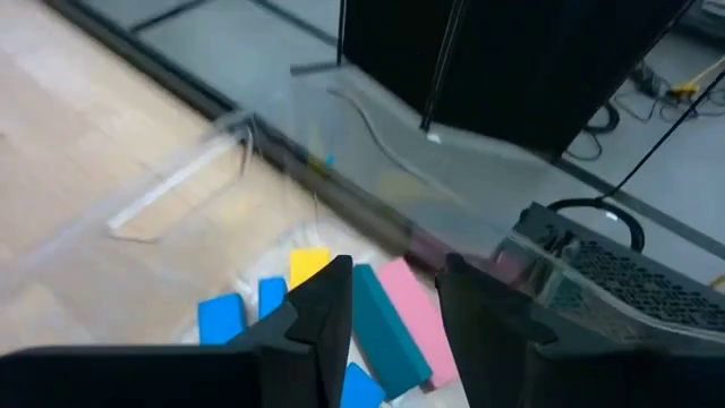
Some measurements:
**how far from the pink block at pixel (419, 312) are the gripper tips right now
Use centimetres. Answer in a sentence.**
From the fingertips, the distance to the pink block at pixel (419, 312) comes to 11.8 centimetres.

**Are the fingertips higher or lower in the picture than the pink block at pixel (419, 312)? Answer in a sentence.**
In the picture, the fingertips appear higher than the pink block at pixel (419, 312).

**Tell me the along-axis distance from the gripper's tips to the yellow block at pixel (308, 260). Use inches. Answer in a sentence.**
Depth-wise, along the approach, the yellow block at pixel (308, 260) lies in front of the fingers by 4.2 inches.

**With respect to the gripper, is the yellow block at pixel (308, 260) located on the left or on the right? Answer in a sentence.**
Horizontally, the yellow block at pixel (308, 260) is offset from the gripper to the left.

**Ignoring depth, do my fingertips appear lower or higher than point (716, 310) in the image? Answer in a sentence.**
In the image, the fingertips appear higher than point (716, 310).

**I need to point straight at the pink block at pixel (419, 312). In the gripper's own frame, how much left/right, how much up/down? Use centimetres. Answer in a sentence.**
The in-plane displacement from the gripper axis to the pink block at pixel (419, 312) amounts to 2.1 centimetres right and 7.9 centimetres down.

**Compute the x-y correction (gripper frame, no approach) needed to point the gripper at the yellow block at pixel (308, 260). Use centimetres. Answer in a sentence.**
To line the gripper up with the yellow block at pixel (308, 260) in its own frame, it should move 4.6 centimetres left and 5.6 centimetres down.

